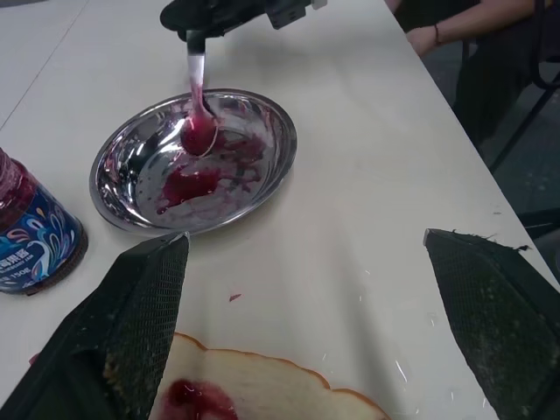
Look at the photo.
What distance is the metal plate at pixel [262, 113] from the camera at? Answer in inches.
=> 9.8
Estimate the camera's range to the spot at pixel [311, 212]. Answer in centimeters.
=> 21.6
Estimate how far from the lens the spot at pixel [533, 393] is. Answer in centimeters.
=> 6.2
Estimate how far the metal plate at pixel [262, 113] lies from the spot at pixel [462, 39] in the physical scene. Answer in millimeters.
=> 857
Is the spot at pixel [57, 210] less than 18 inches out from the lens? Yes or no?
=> Yes.
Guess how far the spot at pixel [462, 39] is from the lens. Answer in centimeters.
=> 86.1
